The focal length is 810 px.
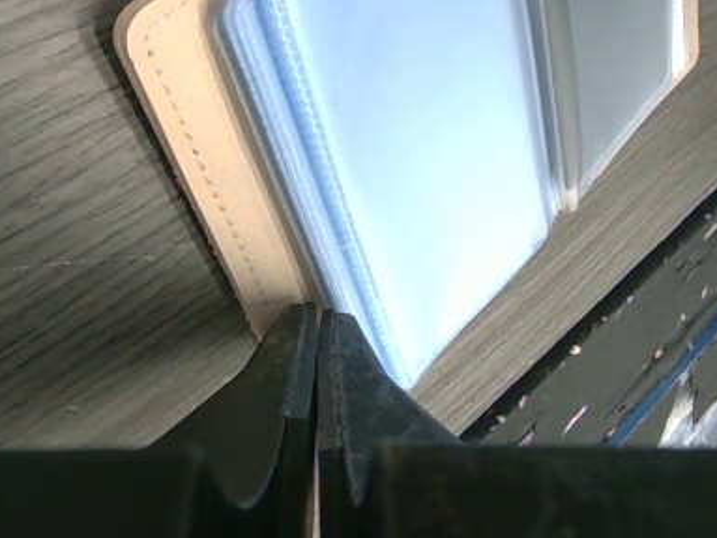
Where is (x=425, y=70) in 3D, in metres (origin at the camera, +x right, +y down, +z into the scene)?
(0.012, -0.035, 0.142)

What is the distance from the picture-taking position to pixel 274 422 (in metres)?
0.090

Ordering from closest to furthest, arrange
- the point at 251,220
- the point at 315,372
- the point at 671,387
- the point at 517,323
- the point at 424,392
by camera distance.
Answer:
the point at 315,372
the point at 251,220
the point at 424,392
the point at 517,323
the point at 671,387

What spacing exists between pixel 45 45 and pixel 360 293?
7.1 centimetres

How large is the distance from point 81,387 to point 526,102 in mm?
104

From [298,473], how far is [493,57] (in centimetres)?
10.5

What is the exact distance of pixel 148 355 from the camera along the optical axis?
133 mm

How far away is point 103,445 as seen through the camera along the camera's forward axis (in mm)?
133

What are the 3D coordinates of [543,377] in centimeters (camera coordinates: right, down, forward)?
(5.5, 3.2, 24.3)

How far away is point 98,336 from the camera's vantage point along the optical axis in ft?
0.408

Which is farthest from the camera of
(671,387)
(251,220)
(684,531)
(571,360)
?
(671,387)

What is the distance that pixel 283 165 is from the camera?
12.8 centimetres

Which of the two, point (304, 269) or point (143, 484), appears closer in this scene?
point (143, 484)

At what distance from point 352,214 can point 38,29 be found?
6.0 centimetres

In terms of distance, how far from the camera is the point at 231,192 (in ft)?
0.416

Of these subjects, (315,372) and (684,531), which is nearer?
(684,531)

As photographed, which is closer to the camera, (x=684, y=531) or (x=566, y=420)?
(x=684, y=531)

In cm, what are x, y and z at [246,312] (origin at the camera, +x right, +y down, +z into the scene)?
(-2.0, 0.7, 14.1)

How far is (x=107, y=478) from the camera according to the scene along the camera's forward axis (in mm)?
33

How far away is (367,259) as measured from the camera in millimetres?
147

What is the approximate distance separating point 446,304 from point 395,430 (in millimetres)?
84

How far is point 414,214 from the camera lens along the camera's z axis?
0.502 ft

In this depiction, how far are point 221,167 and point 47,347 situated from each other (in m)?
0.037
